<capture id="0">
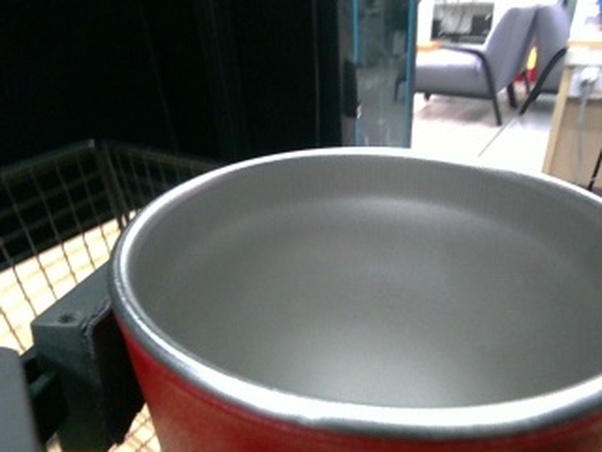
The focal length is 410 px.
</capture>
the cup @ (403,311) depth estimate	0.14 m
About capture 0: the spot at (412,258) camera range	0.14 m
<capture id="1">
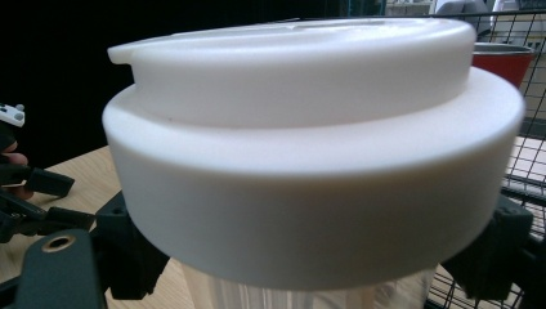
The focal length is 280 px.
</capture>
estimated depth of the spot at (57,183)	0.31 m
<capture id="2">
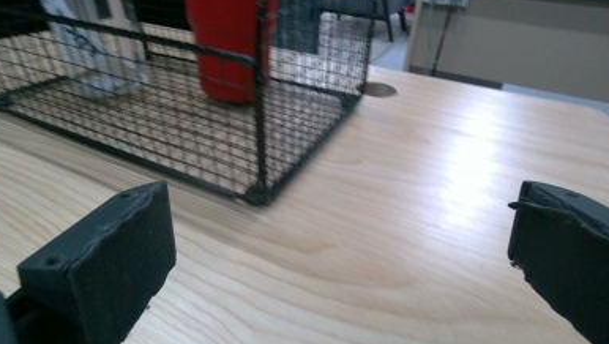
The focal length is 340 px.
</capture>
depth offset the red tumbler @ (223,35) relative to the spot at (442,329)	0.14 m
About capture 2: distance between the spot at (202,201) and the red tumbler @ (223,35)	0.15 m
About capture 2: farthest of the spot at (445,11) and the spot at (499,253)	The spot at (445,11)
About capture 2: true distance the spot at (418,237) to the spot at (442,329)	0.06 m
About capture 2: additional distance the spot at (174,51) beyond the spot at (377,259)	0.31 m
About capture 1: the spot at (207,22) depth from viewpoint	1.26 m
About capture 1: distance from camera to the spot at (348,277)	0.03 m
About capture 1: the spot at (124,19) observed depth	0.98 m
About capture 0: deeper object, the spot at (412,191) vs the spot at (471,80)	The spot at (471,80)
